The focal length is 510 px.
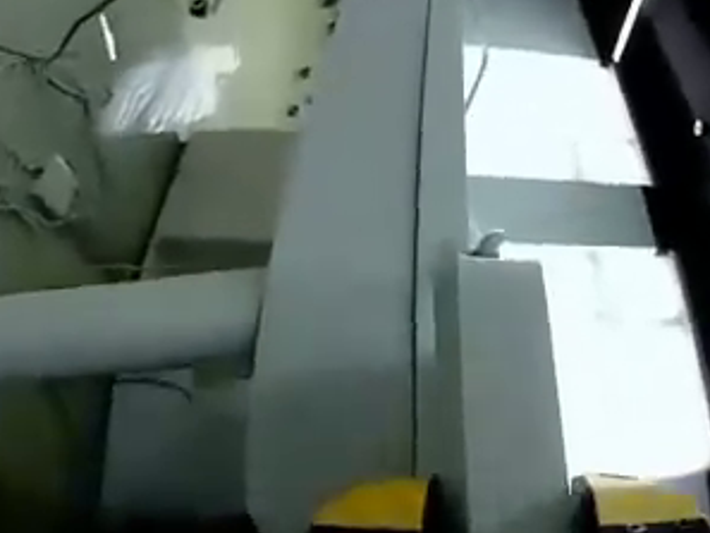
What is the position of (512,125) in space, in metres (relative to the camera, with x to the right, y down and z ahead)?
(1.262, -1.165, 3.862)

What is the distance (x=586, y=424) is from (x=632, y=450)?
33.6cm

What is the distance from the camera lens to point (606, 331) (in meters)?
2.922

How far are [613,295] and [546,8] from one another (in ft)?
11.342

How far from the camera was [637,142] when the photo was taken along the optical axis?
369.1 cm

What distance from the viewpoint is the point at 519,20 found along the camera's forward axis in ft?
14.989

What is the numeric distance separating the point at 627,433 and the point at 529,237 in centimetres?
147.4

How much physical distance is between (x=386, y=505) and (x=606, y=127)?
4453mm

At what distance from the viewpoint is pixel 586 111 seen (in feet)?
12.850

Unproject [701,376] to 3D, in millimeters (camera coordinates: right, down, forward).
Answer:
(2188, 759, 2633)

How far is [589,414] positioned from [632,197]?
174.4 cm

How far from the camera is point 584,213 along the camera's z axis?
3327 mm

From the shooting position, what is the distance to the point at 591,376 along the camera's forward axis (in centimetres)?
279.7

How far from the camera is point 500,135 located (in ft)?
12.538

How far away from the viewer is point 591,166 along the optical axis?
3604 mm

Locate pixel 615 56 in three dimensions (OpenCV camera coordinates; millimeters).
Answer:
(2325, -1987, 3913)

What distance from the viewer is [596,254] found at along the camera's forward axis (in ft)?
10.499

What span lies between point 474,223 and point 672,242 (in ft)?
4.945
